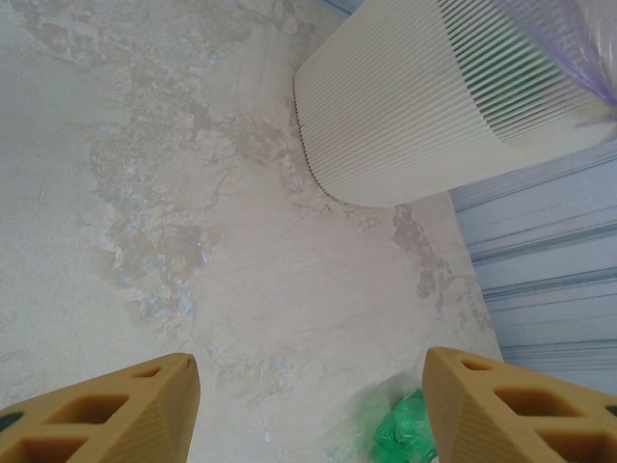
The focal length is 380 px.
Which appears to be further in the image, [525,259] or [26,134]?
[525,259]

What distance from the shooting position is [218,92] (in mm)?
390

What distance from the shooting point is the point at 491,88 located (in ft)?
0.976

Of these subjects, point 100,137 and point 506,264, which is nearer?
point 100,137

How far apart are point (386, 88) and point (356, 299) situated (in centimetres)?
23.5

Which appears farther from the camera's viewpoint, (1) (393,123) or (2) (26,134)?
(1) (393,123)

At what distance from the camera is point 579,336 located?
65.1 centimetres

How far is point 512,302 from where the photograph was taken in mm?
723

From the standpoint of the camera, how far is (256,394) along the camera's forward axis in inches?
12.64

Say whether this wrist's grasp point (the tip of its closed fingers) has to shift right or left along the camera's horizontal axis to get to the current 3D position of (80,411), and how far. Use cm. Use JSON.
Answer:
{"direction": "left", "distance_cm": 4.3}

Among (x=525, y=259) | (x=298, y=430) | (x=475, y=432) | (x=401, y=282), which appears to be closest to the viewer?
(x=475, y=432)

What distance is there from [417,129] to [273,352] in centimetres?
24.5

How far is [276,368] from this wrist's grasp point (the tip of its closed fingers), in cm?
26.6

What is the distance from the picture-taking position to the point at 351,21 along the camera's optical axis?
40.5 cm

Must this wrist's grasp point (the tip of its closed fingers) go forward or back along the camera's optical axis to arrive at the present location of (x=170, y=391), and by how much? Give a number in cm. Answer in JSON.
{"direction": "back", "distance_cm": 1.7}

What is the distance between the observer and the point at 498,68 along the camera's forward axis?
0.289 m

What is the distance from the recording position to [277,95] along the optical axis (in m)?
0.452

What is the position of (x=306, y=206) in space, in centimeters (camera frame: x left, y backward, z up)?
(-0.2, -43.1, 2.5)

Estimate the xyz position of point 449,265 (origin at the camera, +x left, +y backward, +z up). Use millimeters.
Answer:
(-246, -635, -62)

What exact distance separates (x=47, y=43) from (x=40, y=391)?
0.249 meters

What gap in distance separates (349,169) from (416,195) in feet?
0.269

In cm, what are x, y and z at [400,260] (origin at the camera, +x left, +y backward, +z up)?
(-13.6, -53.4, -4.5)

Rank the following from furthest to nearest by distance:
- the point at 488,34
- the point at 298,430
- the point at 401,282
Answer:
the point at 401,282 > the point at 298,430 > the point at 488,34

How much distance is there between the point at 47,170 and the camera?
26.0 centimetres

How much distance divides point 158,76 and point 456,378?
0.360 m

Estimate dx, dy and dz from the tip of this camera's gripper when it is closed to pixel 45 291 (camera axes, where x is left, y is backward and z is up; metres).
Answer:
(0.167, -0.146, -0.006)

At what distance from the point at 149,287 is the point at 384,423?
262 millimetres
